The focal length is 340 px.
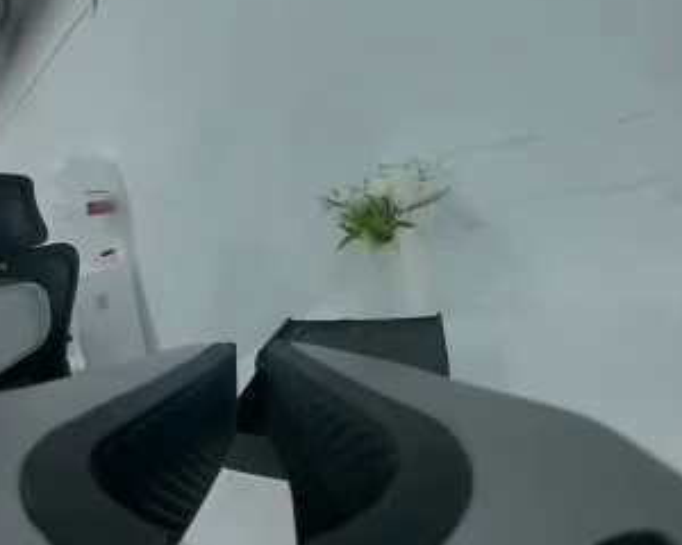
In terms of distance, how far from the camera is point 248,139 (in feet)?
2.650

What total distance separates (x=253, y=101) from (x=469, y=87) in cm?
50.7

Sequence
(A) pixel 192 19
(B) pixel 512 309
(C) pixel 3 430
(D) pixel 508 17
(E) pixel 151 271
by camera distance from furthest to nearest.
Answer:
(E) pixel 151 271
(A) pixel 192 19
(B) pixel 512 309
(D) pixel 508 17
(C) pixel 3 430

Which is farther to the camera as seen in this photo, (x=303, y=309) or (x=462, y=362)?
(x=303, y=309)

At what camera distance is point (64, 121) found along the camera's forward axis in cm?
132.2

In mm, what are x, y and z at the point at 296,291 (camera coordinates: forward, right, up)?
(866, -107, -49)

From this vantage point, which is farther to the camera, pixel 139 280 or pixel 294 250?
pixel 139 280

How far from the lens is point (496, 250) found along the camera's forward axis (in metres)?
0.631

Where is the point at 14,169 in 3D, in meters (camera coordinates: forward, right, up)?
(1.976, -2.721, 0.734)

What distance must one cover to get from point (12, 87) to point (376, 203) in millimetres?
3289

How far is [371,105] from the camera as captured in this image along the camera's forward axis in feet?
2.128

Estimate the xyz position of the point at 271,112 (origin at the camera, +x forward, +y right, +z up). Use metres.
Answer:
(0.754, -0.155, 0.382)

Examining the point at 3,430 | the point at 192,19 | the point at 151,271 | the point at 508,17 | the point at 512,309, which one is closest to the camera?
the point at 3,430

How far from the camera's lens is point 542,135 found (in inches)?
21.19

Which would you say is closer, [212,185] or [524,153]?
[524,153]

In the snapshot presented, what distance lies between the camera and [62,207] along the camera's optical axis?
97.5cm

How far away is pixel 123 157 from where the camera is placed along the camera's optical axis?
110.6 centimetres

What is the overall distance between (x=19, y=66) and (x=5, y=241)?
8.489 ft

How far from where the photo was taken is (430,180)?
0.645 metres

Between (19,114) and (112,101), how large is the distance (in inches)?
68.54

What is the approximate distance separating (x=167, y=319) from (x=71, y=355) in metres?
0.425

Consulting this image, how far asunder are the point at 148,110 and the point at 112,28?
1.667 ft

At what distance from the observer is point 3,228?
1.554 feet
